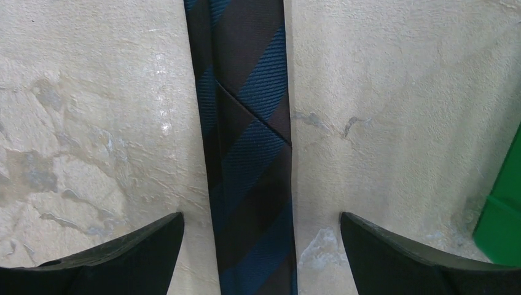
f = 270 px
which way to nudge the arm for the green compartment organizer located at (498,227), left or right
right
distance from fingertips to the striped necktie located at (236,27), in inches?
about 3.7in
